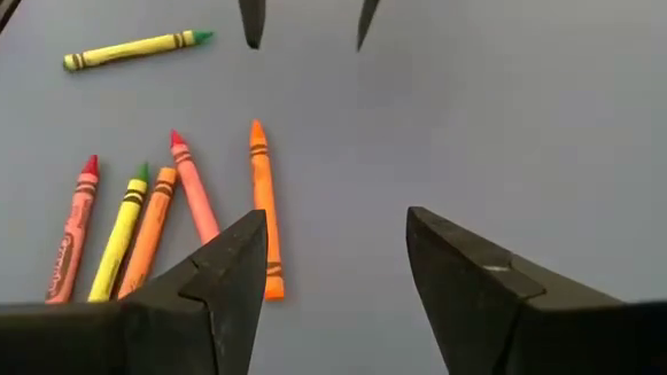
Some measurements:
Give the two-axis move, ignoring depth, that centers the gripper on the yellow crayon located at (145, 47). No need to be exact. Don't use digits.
One hundred nine millimetres left, forty-three millimetres up.
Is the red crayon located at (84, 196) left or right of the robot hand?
Left.
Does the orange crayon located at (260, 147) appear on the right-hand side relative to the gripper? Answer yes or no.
No.
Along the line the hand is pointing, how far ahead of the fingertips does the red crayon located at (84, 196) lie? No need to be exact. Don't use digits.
Sixty-three millimetres.
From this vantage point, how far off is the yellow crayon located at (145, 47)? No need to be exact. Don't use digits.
Two hundred thirty-two millimetres.
